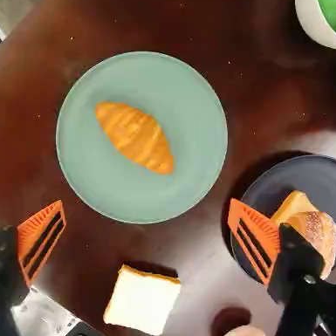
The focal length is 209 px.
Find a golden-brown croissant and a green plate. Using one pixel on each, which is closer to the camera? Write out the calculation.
Golden-brown croissant: at (135, 137), depth ≈ 28.4 cm
Green plate: at (195, 173), depth ≈ 34.1 cm
Comparison: 28.4 < 34.1
Answer: golden-brown croissant
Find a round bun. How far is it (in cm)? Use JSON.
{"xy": [319, 235], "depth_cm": 30.9}
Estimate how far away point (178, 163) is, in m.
0.34
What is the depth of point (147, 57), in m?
0.29
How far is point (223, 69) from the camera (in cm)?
32.0
